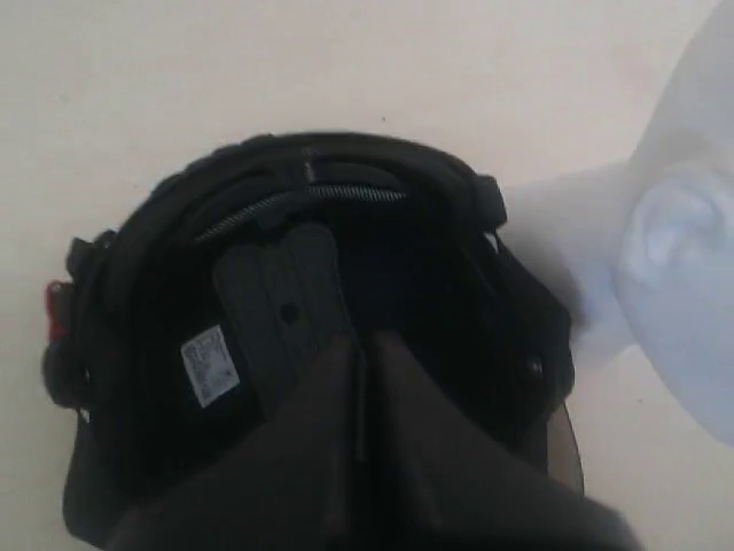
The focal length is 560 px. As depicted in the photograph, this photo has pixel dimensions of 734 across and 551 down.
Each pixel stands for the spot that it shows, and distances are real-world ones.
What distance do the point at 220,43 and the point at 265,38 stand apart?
0.121 ft

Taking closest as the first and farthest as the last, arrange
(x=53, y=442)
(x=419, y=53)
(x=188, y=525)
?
(x=188, y=525)
(x=53, y=442)
(x=419, y=53)

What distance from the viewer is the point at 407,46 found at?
1.652ft

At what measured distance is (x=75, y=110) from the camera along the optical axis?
0.414 meters

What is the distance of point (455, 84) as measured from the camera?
50.3cm

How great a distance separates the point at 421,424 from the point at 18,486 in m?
0.358

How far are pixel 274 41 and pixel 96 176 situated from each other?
0.180m

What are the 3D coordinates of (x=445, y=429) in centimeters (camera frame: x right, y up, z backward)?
(1.1, -2.5, -7.8)

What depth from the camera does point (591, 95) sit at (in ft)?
1.746

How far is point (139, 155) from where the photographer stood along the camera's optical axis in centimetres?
41.6

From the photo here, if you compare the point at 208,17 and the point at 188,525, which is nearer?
the point at 188,525

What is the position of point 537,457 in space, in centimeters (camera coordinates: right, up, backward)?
(9.5, -11.4, -31.4)

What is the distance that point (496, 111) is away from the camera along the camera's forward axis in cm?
50.4

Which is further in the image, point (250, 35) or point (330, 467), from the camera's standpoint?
point (250, 35)

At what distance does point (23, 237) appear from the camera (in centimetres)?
38.0

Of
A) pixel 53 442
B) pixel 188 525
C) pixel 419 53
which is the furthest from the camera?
pixel 419 53

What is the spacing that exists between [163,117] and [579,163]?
0.353 m

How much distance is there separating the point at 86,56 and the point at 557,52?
41.0 centimetres

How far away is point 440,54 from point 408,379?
464mm

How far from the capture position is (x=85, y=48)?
1.412 feet

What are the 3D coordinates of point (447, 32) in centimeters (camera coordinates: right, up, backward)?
(7.5, 19.9, -51.8)

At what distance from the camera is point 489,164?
48.5 cm

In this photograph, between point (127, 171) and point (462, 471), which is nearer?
point (462, 471)
